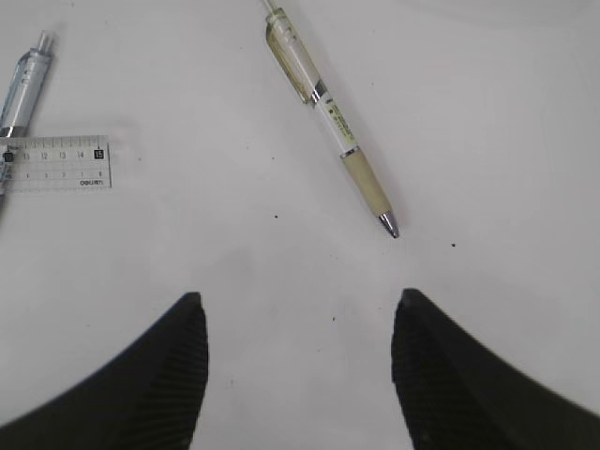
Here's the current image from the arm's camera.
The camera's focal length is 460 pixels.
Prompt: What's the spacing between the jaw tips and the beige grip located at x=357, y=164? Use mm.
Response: 138 millimetres

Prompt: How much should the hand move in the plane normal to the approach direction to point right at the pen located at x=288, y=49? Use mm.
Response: 2 millimetres left and 49 millimetres up

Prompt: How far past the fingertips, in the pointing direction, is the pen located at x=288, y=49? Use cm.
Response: 15.4 centimetres

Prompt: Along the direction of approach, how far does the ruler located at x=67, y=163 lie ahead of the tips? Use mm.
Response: 142 millimetres

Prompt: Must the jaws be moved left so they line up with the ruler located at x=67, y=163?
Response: Yes

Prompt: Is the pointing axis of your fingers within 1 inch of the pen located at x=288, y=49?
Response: No

